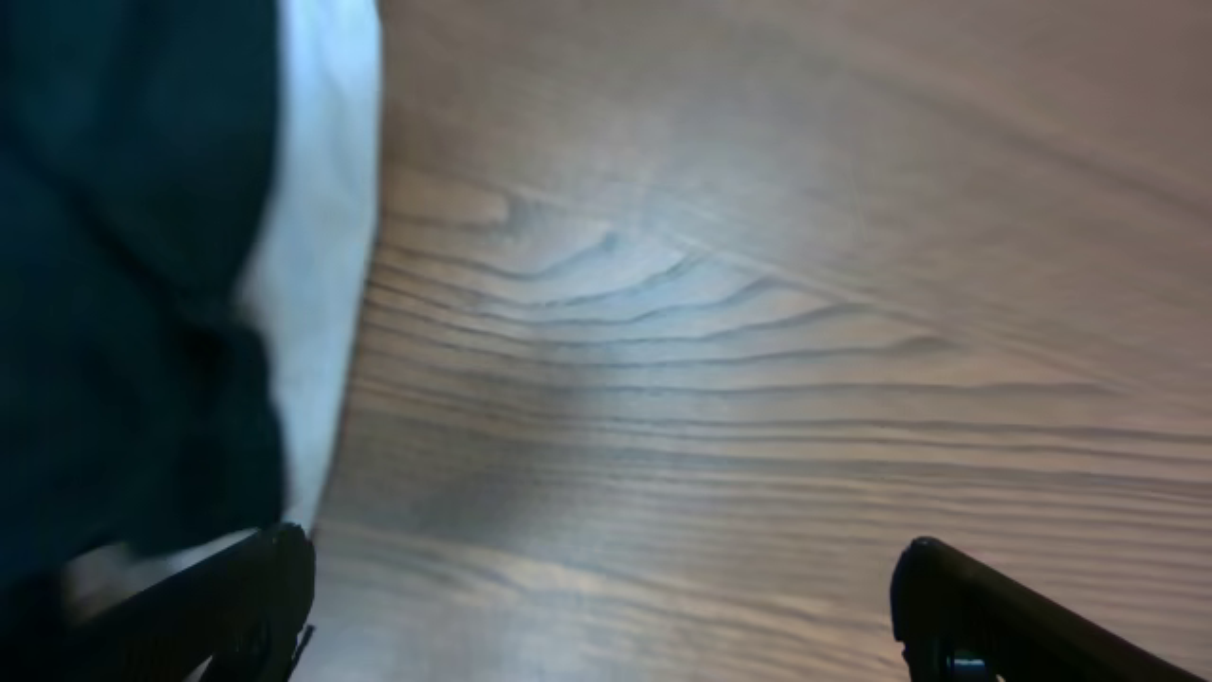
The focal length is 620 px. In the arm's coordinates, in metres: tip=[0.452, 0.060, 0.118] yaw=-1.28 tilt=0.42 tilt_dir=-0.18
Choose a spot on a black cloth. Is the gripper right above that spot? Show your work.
Black cloth: at (114, 285)
Where the gripper would land: (533, 406)
Gap right in the image: about -0.113 m
Gap up in the image: about 0.042 m
Image right, in the arm's axes = (cos(yaw), sin(yaw)) = (cos(-1.28), sin(-1.28)) = (0.287, -0.958)
Image up, in the arm's axes = (-sin(yaw), cos(yaw)) = (0.958, 0.287)
Move = gap right * image right + gap up * image up = -0.113 * (0.287, -0.958) + 0.042 * (0.958, 0.287) = (0.008, 0.120) m
New position = tip + move = (0.452, 0.060) + (0.008, 0.120) = (0.460, 0.180) m
Distance to move = sqrt(0.008^2 + 0.120^2) = 0.120 m
Lined up (within 0.02 m)? 0.120 >= 0.02, so no
